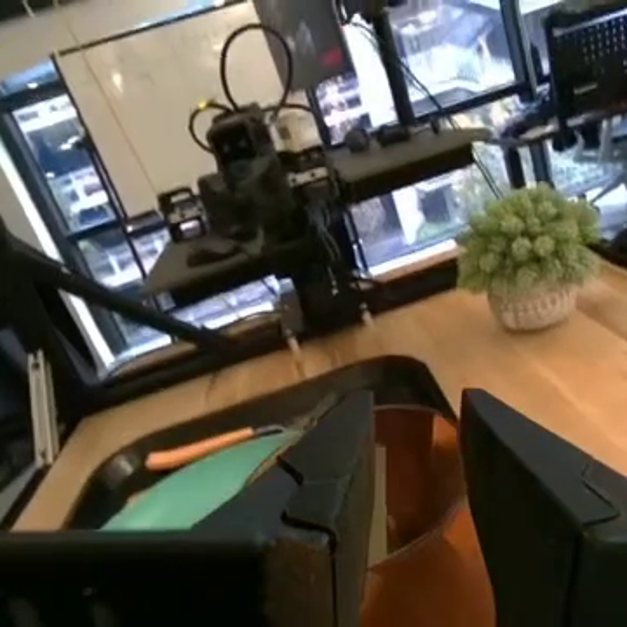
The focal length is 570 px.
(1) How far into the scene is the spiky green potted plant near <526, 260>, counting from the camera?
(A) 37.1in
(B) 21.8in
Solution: B
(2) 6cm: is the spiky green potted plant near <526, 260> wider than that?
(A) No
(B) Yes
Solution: B
